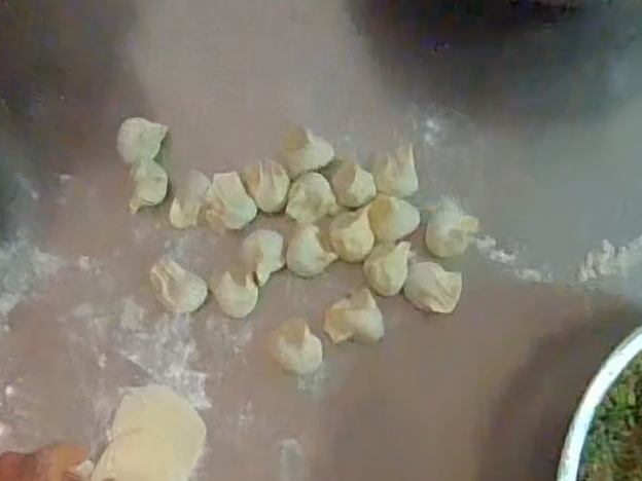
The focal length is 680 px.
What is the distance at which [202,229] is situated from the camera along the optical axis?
50.1cm

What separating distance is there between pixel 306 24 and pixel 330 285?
49.8cm

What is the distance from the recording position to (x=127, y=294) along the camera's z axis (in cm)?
49.4

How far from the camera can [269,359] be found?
0.481 meters

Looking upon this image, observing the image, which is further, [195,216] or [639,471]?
[195,216]

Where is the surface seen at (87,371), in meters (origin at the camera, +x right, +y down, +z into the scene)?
(-0.168, 0.095, 0.480)

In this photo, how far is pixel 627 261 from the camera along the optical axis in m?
0.487

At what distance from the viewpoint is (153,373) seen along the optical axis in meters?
0.480

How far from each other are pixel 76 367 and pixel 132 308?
0.057m

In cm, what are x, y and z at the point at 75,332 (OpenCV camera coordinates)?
(-18.0, 6.7, 48.6)

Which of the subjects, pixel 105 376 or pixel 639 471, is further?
pixel 105 376

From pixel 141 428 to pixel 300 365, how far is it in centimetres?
12.2

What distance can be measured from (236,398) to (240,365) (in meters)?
0.023

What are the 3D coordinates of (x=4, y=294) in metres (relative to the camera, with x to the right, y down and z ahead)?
(-0.236, 0.040, 0.492)

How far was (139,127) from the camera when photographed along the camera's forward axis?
496mm

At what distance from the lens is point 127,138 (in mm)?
495

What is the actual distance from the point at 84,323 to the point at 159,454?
0.111m

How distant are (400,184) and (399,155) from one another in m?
0.022

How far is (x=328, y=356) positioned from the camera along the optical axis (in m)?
0.482

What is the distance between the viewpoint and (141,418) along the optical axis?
18.55 inches

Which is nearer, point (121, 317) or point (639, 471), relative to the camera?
point (639, 471)
